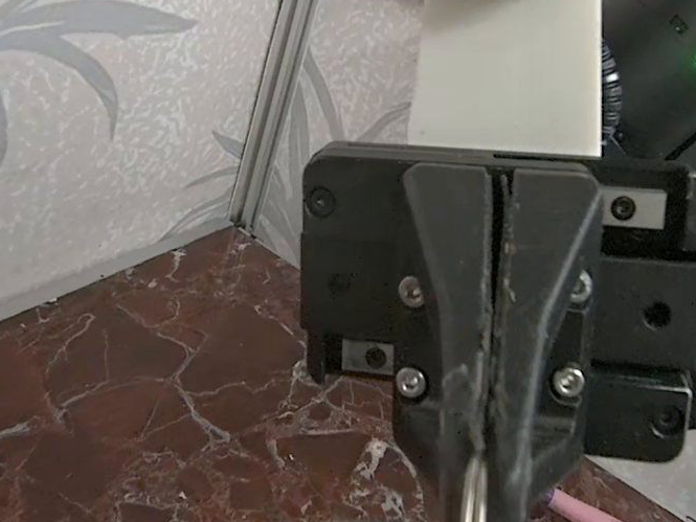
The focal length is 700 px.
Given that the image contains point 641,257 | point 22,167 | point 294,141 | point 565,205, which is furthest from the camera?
point 294,141

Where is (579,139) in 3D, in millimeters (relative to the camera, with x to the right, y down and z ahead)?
(61, -30, 180)

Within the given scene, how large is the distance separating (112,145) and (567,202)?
66.4cm

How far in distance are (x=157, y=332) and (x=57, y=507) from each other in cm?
20.8

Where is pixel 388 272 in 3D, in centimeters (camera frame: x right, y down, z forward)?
(1.1, 0.2, 18.3)

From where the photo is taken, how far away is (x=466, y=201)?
0.508 ft

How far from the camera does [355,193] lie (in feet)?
0.572

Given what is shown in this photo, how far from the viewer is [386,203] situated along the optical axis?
174 mm

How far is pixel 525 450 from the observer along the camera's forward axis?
11.0 cm

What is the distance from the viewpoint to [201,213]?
92.7cm

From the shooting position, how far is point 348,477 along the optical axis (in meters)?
0.642

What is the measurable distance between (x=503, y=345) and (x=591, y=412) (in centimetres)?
6.9

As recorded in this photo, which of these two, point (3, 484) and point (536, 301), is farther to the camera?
point (3, 484)

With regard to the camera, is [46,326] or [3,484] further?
[46,326]

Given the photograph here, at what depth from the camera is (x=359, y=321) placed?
7.53 inches

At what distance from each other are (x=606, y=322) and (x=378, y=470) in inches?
20.01

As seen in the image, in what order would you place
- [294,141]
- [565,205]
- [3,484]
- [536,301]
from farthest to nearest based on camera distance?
[294,141]
[3,484]
[565,205]
[536,301]

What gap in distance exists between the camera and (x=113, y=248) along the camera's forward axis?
2.644ft

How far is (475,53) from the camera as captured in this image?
0.562ft

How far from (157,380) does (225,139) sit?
34.6 centimetres

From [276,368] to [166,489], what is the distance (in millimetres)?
180

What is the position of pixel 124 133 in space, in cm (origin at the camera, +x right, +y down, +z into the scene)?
(-23.6, -12.9, 74.8)

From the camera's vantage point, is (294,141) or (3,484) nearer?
(3,484)
